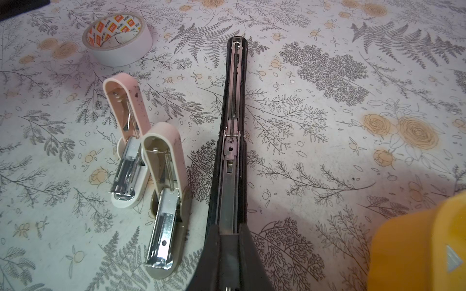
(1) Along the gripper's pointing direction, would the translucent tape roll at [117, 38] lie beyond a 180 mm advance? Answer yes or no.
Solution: Yes.
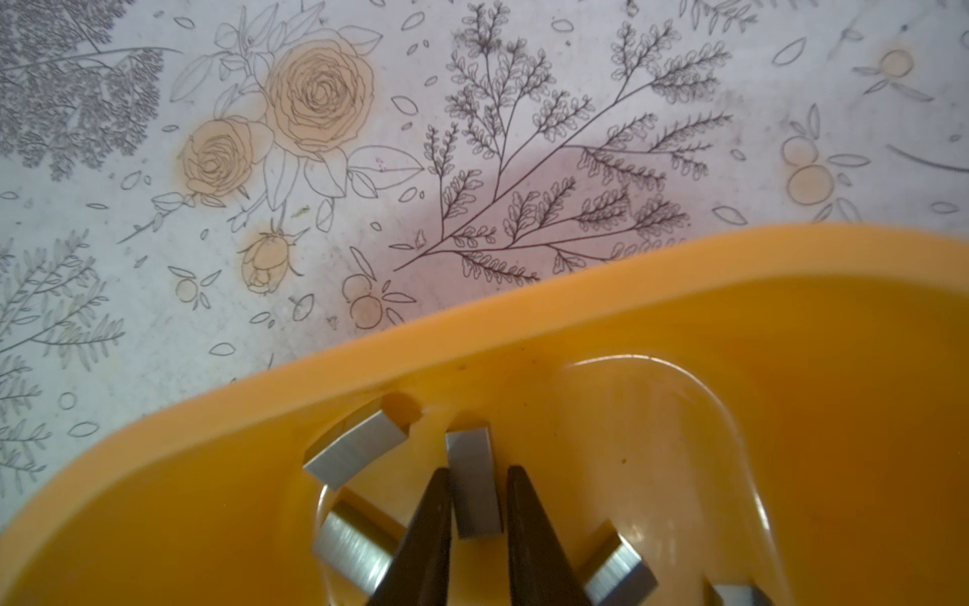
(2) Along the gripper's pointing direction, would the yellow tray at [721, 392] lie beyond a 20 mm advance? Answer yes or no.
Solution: No.
